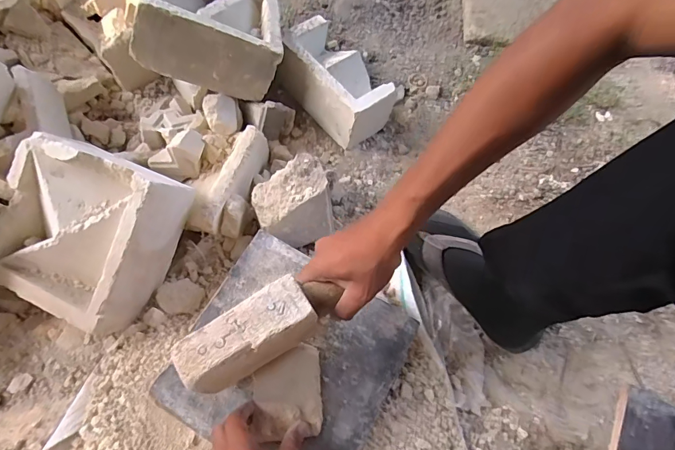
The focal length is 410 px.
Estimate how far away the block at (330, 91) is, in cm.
71.3
